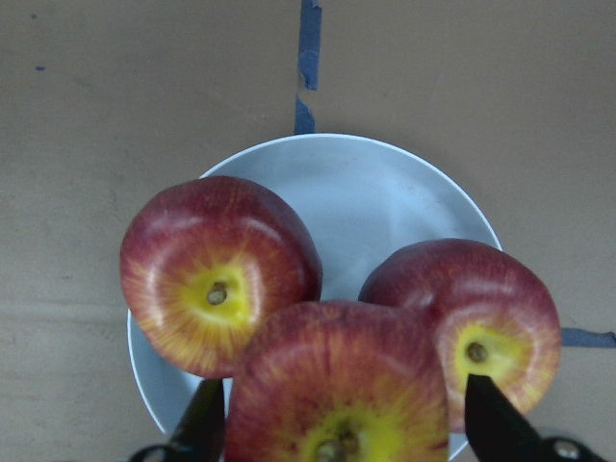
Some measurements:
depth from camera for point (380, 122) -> ~21.8 cm.
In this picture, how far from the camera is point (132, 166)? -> ~21.7 cm.
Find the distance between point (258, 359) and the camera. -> ~11.3 cm.
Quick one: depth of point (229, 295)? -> ~15.6 cm.
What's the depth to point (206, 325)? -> ~15.5 cm.
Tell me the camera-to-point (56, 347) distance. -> ~22.6 cm.
